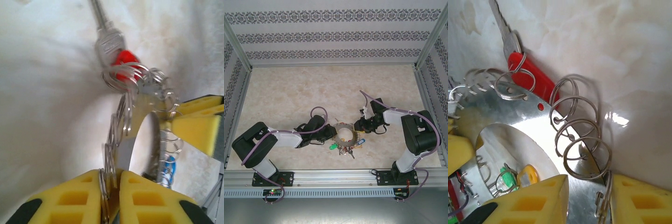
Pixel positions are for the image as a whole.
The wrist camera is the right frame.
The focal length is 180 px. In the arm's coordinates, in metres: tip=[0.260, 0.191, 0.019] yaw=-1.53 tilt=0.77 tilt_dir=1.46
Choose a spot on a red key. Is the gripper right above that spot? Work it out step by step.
Red key: pixel (539, 81)
Spot straight below the gripper: (594, 179)
Offset right in the picture ≈ -0.043 m
Offset up in the picture ≈ 0.047 m
Picture right, in the arm's axes = (cos(yaw), sin(yaw)) = (cos(-1.53), sin(-1.53)) = (0.041, -0.999)
Picture up, in the arm's axes = (-sin(yaw), cos(yaw)) = (0.999, 0.041)
Move = offset right × picture right + offset up × picture up = -0.043 × (0.041, -0.999) + 0.047 × (0.999, 0.041) = (0.045, 0.045) m
Target = tip + move = (0.260, 0.191) + (0.045, 0.045) = (0.305, 0.236) m
Length of the move = √(0.045² + 0.045²) = 0.064 m
Lined up (within 0.02 m)? 0.064 ≥ 0.02, so no
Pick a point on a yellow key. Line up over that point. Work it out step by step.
Yellow key: pixel (528, 176)
Spot straight below the gripper: (594, 179)
Offset right in the picture ≈ -0.081 m
Offset up in the picture ≈ -0.043 m
Picture right, in the arm's axes = (cos(yaw), sin(yaw)) = (cos(-1.53), sin(-1.53)) = (0.041, -0.999)
Picture up, in the arm's axes = (-sin(yaw), cos(yaw)) = (0.999, 0.041)
Move = offset right × picture right + offset up × picture up = -0.081 × (0.041, -0.999) + (-0.043) × (0.999, 0.041) = (-0.046, 0.079) m
Target = tip + move = (0.260, 0.191) + (-0.046, 0.079) = (0.214, 0.270) m
Length of the move = √((-0.046)² + 0.079²) = 0.091 m
Lined up to begin with (within 0.02 m)? 0.091 ≥ 0.02, so no
